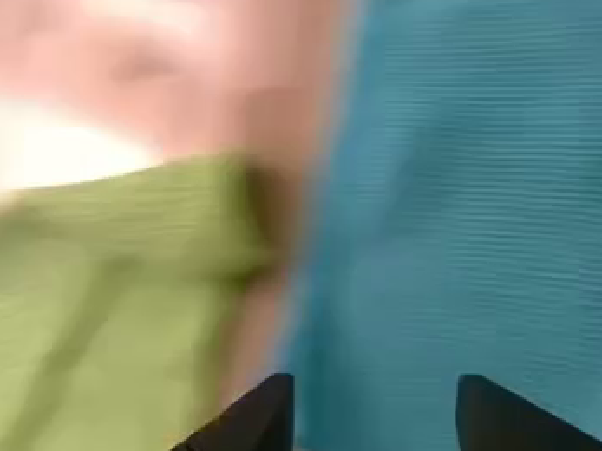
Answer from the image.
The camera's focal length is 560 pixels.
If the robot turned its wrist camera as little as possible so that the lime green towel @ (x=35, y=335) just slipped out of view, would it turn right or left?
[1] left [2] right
[2] right
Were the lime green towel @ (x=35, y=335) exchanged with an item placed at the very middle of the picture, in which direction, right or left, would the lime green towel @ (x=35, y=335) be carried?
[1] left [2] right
[2] right
